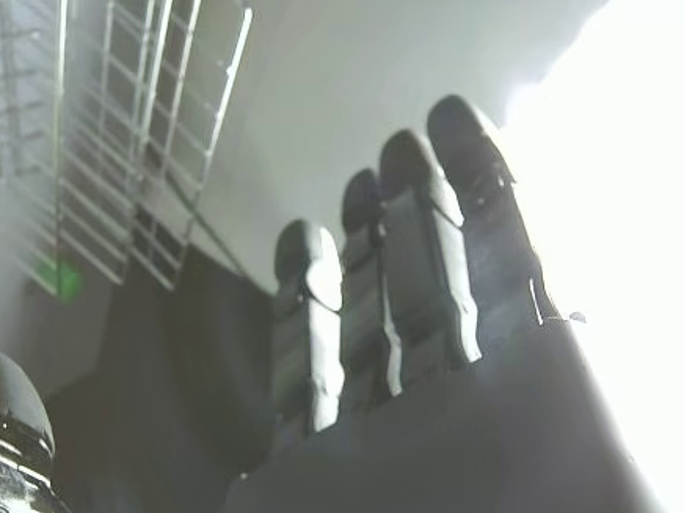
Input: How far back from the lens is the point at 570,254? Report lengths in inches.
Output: 16.0 inches
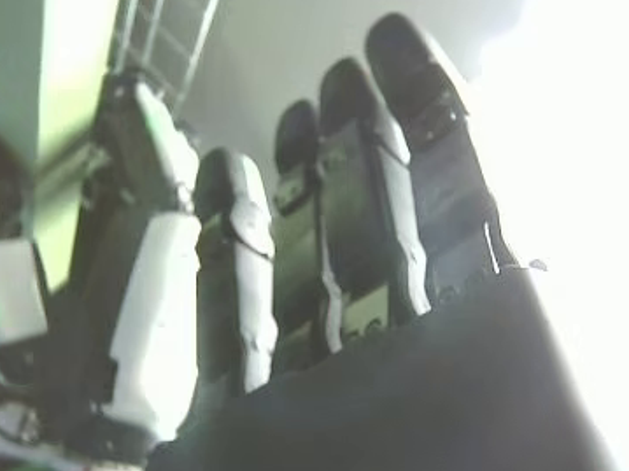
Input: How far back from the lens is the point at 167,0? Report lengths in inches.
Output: 17.0 inches
